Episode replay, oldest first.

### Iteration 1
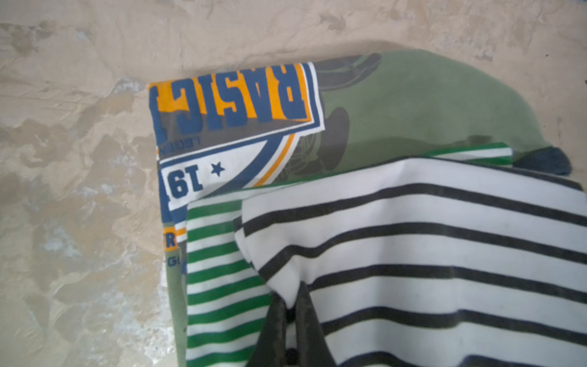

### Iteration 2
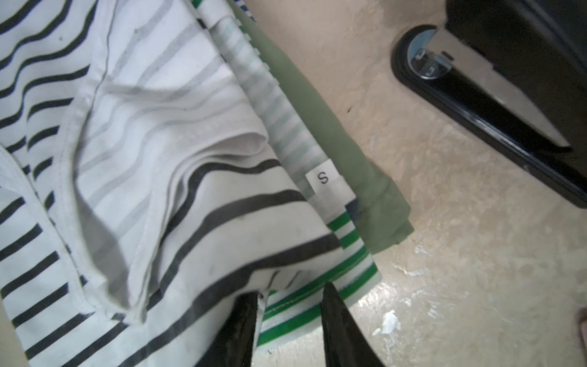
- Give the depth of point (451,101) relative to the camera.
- The depth is 13 centimetres.
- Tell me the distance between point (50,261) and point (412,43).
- Approximately 25 centimetres.
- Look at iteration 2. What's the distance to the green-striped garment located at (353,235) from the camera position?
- 11 centimetres or so.
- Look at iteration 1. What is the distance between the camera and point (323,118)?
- Approximately 13 centimetres.
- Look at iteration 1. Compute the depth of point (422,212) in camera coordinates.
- About 10 centimetres from the camera.
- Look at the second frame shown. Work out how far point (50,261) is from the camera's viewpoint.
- Somewhere near 12 centimetres.
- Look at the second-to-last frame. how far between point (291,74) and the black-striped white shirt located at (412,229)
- About 11 centimetres apart.
